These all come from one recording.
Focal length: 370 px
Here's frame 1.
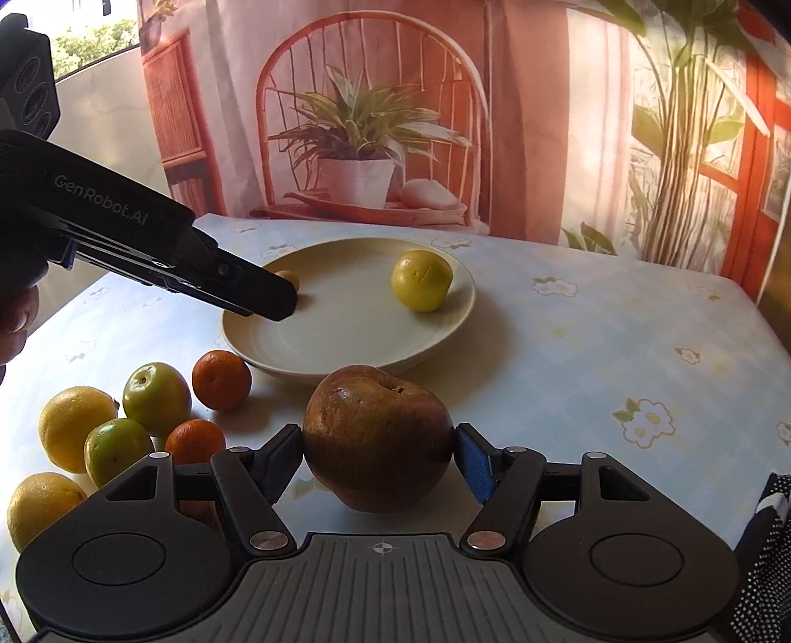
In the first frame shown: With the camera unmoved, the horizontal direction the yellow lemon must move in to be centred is right.
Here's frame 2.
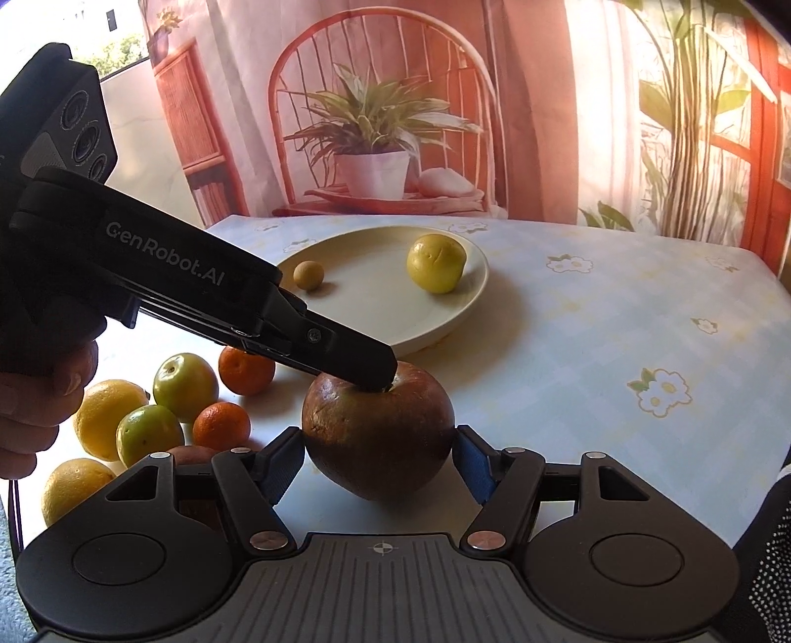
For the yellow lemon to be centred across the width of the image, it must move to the right.
